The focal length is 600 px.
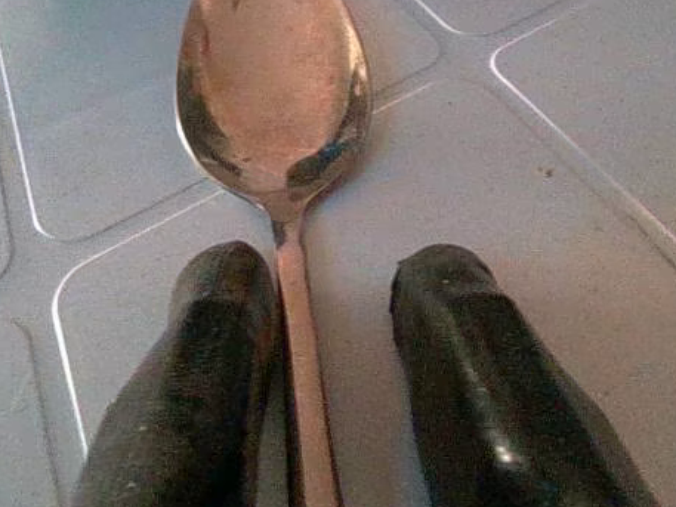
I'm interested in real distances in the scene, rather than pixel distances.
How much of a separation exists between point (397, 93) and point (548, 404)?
8.5 cm

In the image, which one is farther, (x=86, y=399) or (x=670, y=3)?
(x=670, y=3)

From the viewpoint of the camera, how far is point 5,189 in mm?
123

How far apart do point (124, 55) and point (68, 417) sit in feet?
0.294

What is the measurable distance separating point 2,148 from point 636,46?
0.482 ft

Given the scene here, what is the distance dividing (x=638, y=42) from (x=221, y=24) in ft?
0.320

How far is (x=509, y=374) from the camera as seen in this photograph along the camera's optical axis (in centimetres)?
6.7

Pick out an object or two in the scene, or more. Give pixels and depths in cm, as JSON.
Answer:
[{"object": "shiny metal spoon", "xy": [272, 80], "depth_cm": 13.1}]

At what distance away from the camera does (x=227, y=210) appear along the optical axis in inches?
4.73

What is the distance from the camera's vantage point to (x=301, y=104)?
0.428 ft

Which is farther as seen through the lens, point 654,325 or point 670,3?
point 670,3

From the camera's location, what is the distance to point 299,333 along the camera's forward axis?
101 mm

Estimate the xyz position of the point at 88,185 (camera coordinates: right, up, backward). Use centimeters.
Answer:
(-5.3, 1.4, -12.2)

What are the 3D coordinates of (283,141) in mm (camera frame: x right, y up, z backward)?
(-12, 24, -127)

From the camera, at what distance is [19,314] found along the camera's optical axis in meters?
0.107

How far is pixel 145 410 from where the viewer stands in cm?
6.2

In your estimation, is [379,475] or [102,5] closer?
[379,475]

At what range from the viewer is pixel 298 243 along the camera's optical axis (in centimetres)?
11.9
